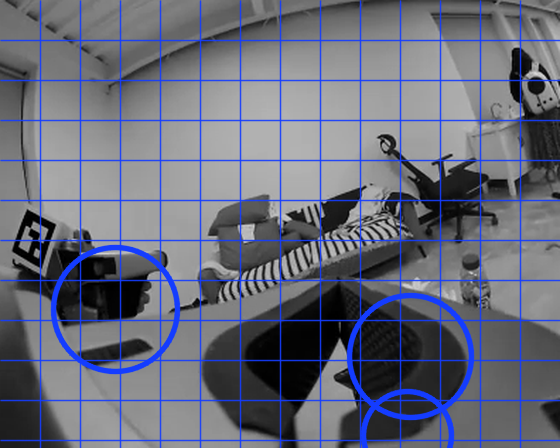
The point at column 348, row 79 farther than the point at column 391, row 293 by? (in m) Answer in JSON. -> {"estimate_m": 1.65}
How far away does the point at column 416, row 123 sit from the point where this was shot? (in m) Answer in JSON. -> {"estimate_m": 1.75}
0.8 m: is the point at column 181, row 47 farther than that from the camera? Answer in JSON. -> {"estimate": true}
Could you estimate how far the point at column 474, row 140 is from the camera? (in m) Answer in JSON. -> {"estimate_m": 1.61}
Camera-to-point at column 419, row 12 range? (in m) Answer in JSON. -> {"estimate_m": 1.39}
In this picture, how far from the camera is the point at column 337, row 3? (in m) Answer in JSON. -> {"estimate_m": 1.43}
